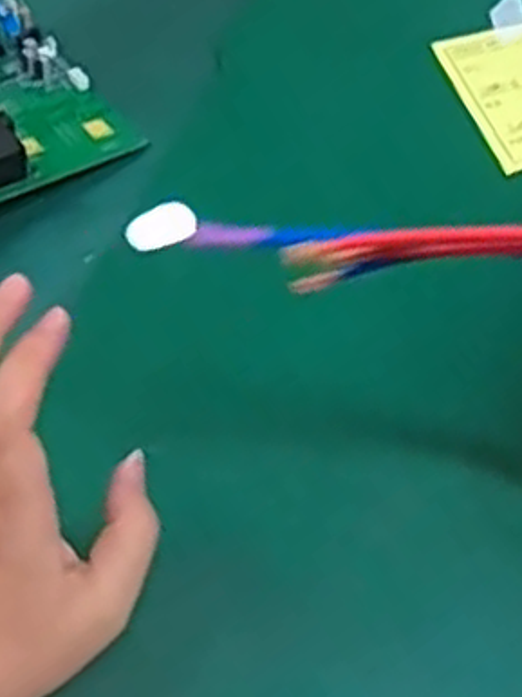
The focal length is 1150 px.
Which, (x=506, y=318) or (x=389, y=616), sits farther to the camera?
(x=506, y=318)

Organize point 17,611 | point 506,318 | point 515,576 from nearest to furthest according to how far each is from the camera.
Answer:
point 17,611 < point 515,576 < point 506,318

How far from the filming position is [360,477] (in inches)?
18.90

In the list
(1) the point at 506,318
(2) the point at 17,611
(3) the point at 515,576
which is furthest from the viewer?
(1) the point at 506,318

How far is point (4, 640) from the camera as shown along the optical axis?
39.5 cm

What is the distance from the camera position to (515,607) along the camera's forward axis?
0.454 meters

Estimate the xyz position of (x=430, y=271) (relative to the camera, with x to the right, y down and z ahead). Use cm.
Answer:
(7.9, -3.6, 52.9)

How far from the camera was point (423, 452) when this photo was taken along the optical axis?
19.07 inches

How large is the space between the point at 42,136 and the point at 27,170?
0.031 m

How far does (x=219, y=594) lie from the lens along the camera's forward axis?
0.463m

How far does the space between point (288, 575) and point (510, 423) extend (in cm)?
11.6

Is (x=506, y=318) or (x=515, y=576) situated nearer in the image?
(x=515, y=576)

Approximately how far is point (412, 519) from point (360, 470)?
0.102 ft

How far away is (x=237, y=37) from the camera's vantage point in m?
0.641

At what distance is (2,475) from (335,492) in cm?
15.5

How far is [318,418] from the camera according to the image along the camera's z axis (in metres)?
0.498

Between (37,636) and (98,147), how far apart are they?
0.925ft

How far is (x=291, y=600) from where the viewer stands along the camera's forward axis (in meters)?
0.459

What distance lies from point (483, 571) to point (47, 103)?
0.333 m

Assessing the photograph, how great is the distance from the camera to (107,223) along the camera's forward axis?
22.43 inches

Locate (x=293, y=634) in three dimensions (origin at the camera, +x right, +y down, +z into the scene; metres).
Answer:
(0.013, 0.113, 0.456)

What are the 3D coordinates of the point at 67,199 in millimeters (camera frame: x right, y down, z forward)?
(-96, -75, 578)
